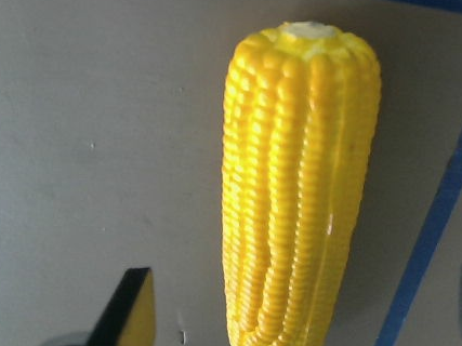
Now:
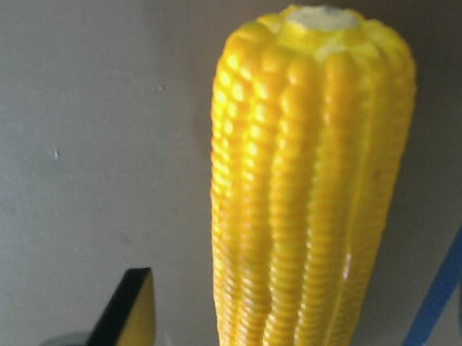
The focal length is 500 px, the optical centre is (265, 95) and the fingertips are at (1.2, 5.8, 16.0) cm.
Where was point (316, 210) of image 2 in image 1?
[304, 175]
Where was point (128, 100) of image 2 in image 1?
[154, 99]
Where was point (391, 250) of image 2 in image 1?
[371, 229]
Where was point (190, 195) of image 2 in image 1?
[202, 180]
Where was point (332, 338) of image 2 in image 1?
[320, 292]
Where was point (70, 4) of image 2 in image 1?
[112, 22]
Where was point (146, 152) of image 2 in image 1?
[167, 144]
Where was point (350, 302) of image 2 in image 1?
[333, 259]
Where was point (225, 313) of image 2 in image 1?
[232, 272]
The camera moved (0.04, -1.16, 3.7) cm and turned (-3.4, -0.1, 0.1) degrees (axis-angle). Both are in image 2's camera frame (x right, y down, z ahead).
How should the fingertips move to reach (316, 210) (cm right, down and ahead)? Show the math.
In image 1: (304, 175)
Lens distortion: small
With the camera's turn undone = (304, 175) rotated by (3.4, 0.1, -0.1) degrees = (305, 145)
Shift in y = 145 − 210 = -65 px
Pixels from centre = 145 − 95 = 50 px
Depth = (focal length × move down − pixels from centre × move ahead) ÷ shift = (500 × (-1.16) − 50 × 3.7) ÷ (-65) = (-580 − 185) ÷ (-65) = -765 ÷ (-65) = 11.8 cm
Right of the camera = (x − centre x) × depth ÷ focal length = (316 − 265) × 11.8 ÷ 500 = 1.2 cm
Down from the camera = (y − centre y) × depth ÷ focal length = (210 − 95) × 11.8 ÷ 500 = 2.7 cm
Offset = (right, down, depth) − fingertips = (1.2, 2.7, 11.8) − (1.2, 5.8, 16.0) = (0.0, -3.1, -4.2) cm
Between the fingers? no
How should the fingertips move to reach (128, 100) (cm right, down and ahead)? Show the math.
In image 1: (154, 99)
Lens distortion: small
With the camera's turn undone = (154, 99) rotated by (3.4, 0.1, -0.1) degrees = (155, 70)
Shift in y = 70 − 100 = -30 px
Pixels from centre = 70 − 95 = -25 px
Depth = (focal length × move down − pixels from centre × move ahead) ÷ shift = (500 × (-1.16) − (-25) × 3.7) ÷ (-30) = (-580 − (-92.5)) ÷ (-30) = -487.5 ÷ (-30) = 16.2 cm
Right of the camera = (x − centre x) × depth ÷ focal length = (128 − 265) × 16.2 ÷ 500 = -4.4 cm
Down from the camera = (y − centre y) × depth ÷ focal length = (100 − 95) × 16.2 ÷ 500 = 0.2 cm
Offset = (right, down, depth) − fingertips = (-4.4, 0.2, 16.2) − (1.2, 5.8, 16.0) = (-5.6, -5.6, 0.2) cm
Between the fingers? no
